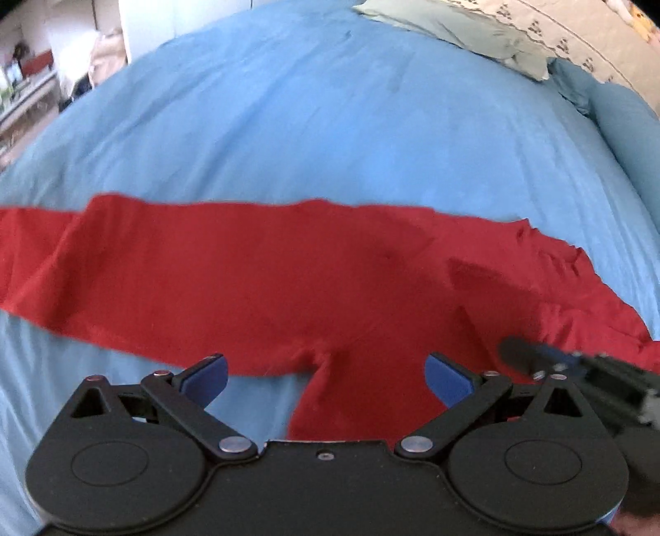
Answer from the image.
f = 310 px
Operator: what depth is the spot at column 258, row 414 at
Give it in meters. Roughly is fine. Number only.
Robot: 0.18
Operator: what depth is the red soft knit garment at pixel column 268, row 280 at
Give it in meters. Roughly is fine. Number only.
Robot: 0.22
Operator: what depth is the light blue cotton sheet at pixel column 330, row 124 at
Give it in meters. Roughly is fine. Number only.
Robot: 0.32
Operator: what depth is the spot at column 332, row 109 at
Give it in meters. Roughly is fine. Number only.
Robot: 0.34
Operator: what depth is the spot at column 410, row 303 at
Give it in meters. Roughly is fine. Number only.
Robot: 0.22
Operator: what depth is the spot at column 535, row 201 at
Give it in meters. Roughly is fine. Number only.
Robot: 0.33
